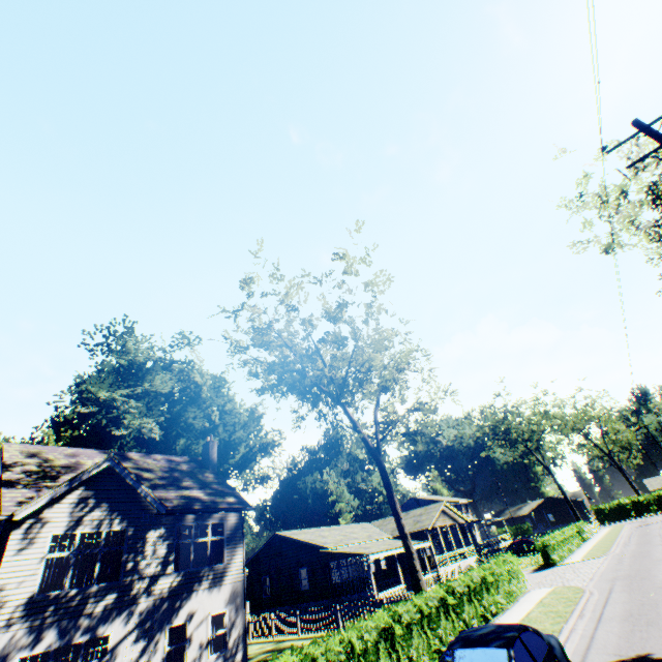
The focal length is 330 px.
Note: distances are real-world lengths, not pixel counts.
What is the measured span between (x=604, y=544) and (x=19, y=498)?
4419 centimetres

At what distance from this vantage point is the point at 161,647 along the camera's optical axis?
13.6 metres

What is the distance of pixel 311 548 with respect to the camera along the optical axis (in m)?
29.1

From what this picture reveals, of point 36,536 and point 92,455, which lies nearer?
point 36,536

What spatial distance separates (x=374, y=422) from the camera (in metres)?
24.5

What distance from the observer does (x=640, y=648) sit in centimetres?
895

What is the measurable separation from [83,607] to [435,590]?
1333 cm

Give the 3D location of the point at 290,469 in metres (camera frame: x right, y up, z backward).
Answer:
(-9.56, -32.31, -77.44)

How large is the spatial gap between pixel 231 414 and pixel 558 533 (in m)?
44.3

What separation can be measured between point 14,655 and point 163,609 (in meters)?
4.87

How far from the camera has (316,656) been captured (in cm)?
795

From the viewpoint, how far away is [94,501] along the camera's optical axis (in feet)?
47.0

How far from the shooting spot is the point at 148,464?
66.2 feet

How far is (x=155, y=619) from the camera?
45.6ft

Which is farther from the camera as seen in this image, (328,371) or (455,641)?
(328,371)

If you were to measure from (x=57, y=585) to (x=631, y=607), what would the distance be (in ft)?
70.6

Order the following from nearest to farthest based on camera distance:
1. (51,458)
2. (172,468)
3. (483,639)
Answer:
(483,639) < (51,458) < (172,468)

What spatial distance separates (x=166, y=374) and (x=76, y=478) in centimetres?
3383

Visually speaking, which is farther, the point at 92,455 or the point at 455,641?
the point at 92,455

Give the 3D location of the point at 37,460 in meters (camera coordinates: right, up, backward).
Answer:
(-14.45, -6.40, -16.31)

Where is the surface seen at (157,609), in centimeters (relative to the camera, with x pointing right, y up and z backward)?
(-738, -1187, -1409)

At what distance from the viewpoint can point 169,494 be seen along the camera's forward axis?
17.4 m

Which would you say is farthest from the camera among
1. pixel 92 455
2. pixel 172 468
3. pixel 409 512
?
pixel 409 512
